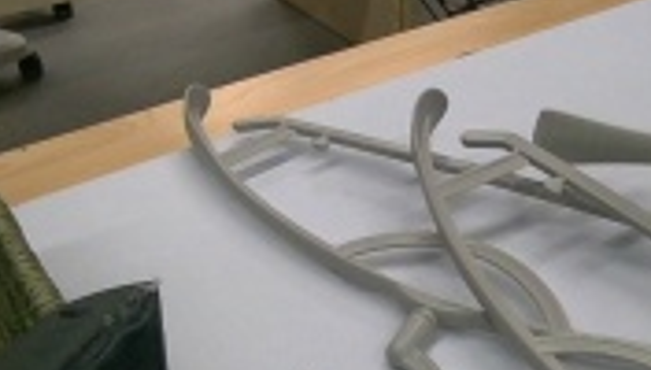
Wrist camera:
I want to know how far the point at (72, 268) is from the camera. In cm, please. The depth is 40.1 cm.
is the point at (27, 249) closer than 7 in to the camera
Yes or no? no
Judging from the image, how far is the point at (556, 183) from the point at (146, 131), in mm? It comes to 279 mm.
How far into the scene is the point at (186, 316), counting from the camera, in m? 0.368 m.
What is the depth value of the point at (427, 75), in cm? Roughly 55.2 cm from the viewpoint.
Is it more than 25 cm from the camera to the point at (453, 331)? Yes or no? yes
